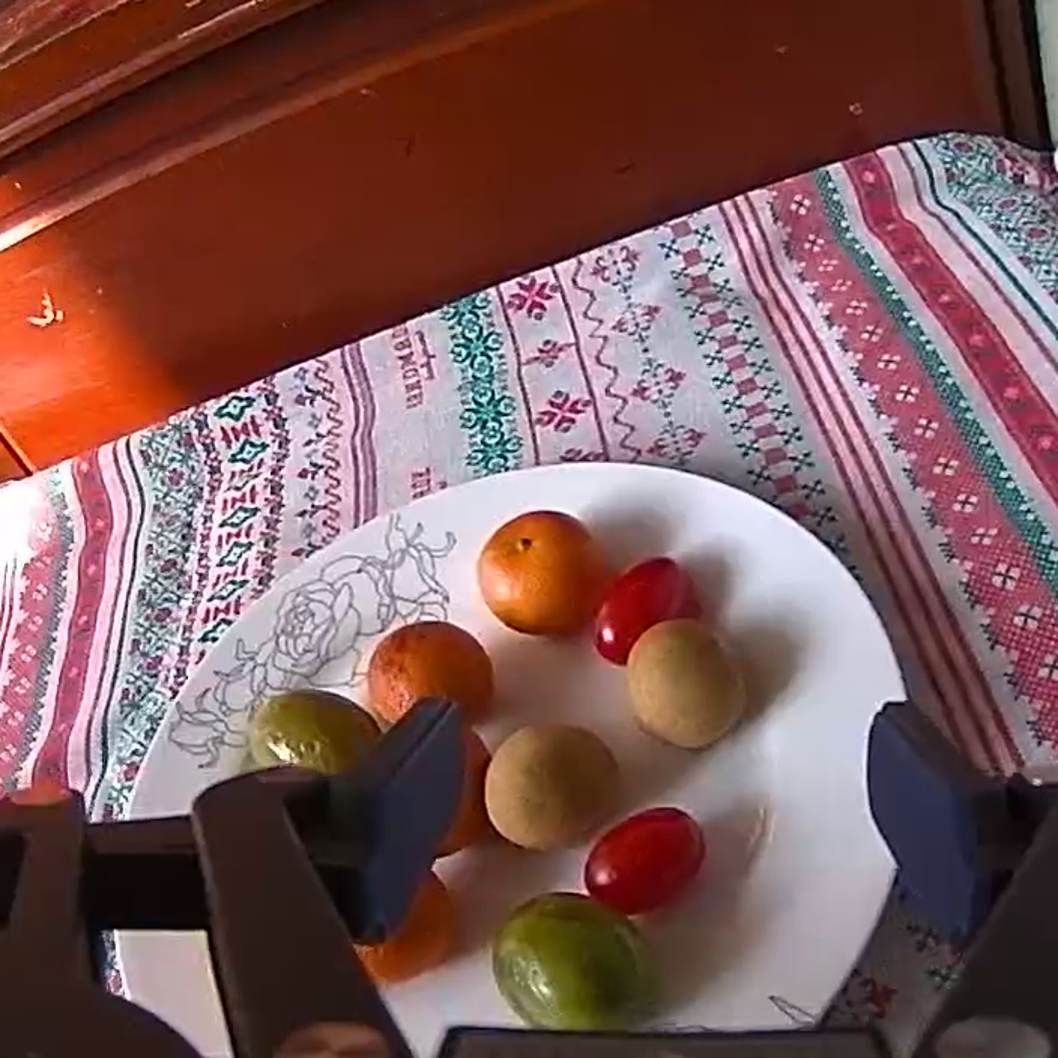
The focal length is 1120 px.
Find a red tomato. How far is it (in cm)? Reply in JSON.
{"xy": [655, 592], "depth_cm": 26.9}
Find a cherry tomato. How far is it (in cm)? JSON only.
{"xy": [646, 857], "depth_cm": 21.9}
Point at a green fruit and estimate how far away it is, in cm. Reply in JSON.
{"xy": [571, 965], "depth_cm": 19.3}
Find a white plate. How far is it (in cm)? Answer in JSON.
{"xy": [771, 924], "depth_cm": 21.0}
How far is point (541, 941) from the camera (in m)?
0.20
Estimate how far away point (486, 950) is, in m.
0.23
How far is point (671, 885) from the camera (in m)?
0.22
